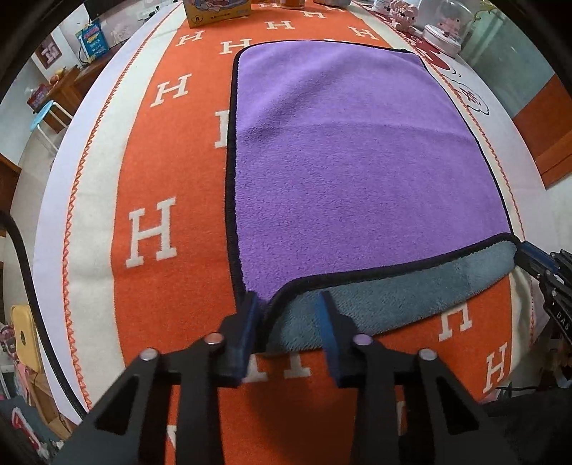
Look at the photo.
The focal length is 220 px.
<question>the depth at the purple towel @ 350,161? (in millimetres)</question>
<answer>156 millimetres</answer>
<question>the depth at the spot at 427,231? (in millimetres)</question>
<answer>146 millimetres</answer>
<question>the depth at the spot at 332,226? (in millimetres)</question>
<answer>144 millimetres</answer>
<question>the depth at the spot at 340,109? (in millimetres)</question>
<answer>169 millimetres</answer>
